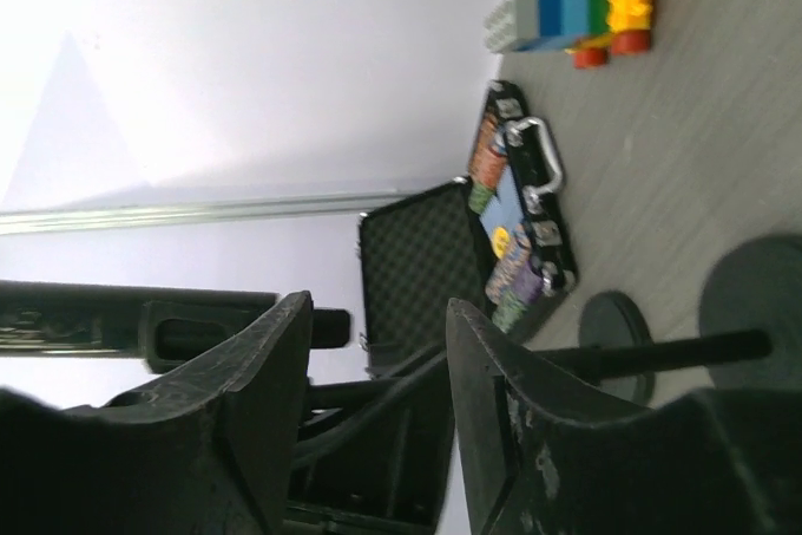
- the microphone @ (60, 317) distance (gripper tips) (m): 0.151
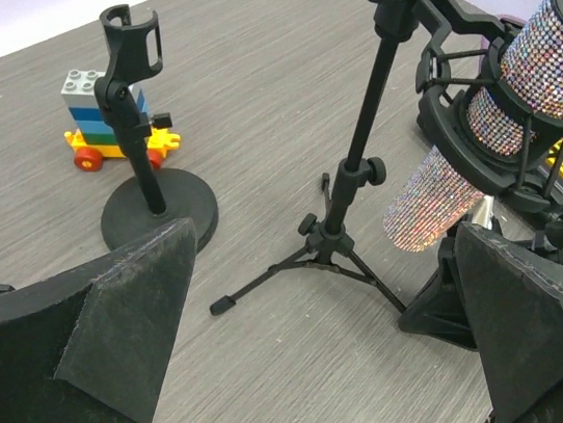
- the microphone @ (536, 59) distance (gripper tips) (m): 0.121
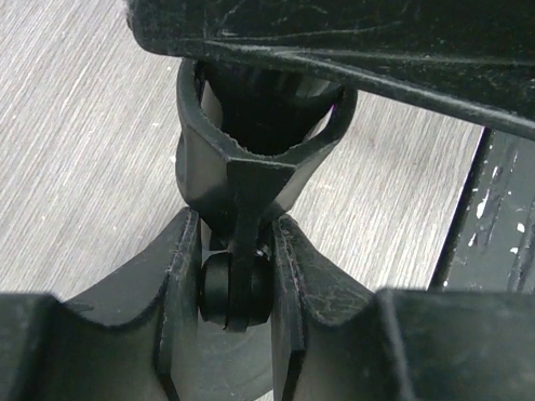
- the little round hinge knob @ (236, 290) distance (gripper tips) (m): 0.032
